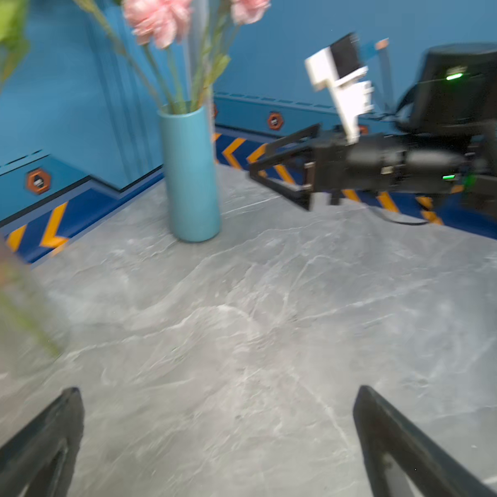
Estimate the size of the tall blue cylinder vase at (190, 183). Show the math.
Physical size ≈ 20.7 cm
Edges: (184, 114), (196, 242)
Size in the image = sqrt((196 - 184)^2 + (242 - 114)^2) = 129 px
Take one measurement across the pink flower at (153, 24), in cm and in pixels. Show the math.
Physical size ≈ 6.7 cm
Edges: (129, 24), (189, 24)
Size in the image = 189 - 129 = 60 px
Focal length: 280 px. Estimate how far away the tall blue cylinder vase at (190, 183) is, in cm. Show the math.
Depth = focal length * physical size / size in the image = 280 * 20.7 / 129 = 44.9 cm
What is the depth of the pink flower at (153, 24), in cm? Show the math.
Depth = focal length * physical size / size in the image = 280 * 6.7 / 60 = 31.3 cm
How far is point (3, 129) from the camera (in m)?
0.439
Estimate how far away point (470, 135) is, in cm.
25.3
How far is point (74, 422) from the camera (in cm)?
8.7
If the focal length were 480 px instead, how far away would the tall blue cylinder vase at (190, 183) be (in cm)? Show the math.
Depth = focal length * physical size / size in the image = 480 * 20.7 / 129 = 77.0 cm
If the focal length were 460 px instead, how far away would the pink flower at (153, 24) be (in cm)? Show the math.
Depth = focal length * physical size / size in the image = 460 * 6.7 / 60 = 51.4 cm
